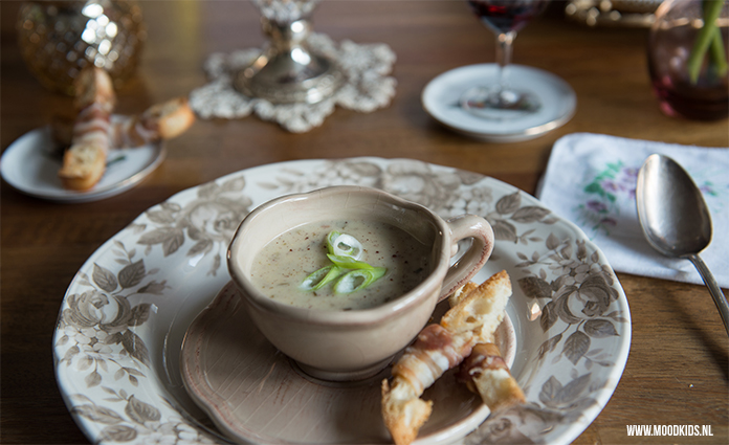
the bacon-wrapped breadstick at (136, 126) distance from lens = 0.569 metres
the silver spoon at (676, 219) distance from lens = 0.464 metres
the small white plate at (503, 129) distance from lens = 0.570 metres
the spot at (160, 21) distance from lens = 0.769 metres
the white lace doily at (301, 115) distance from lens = 0.607 metres
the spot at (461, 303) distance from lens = 0.392 metres
